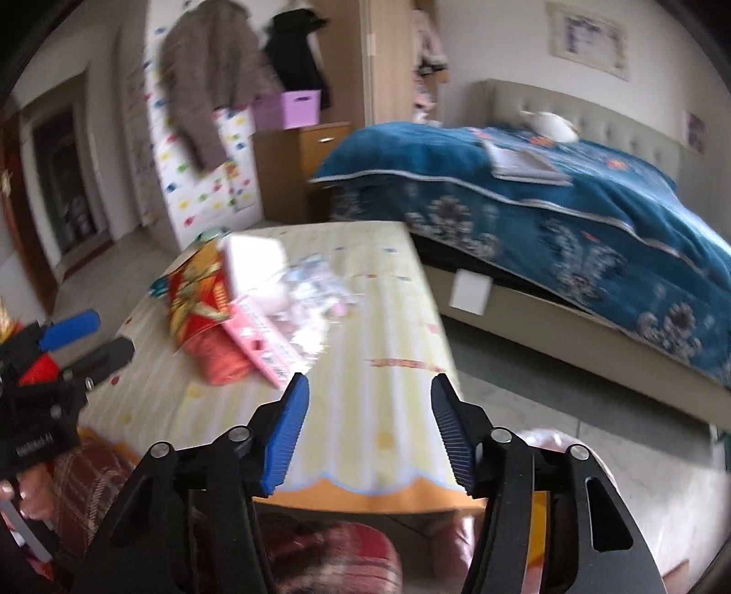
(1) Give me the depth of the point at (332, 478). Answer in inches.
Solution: 6.9
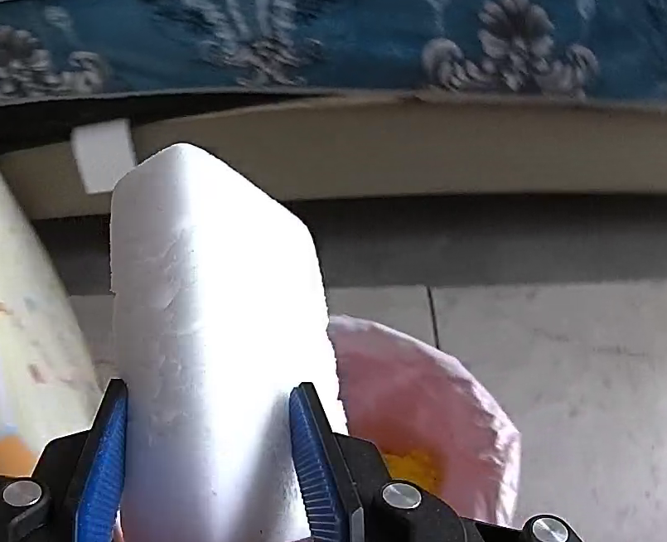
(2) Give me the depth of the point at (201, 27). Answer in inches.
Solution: 19.1
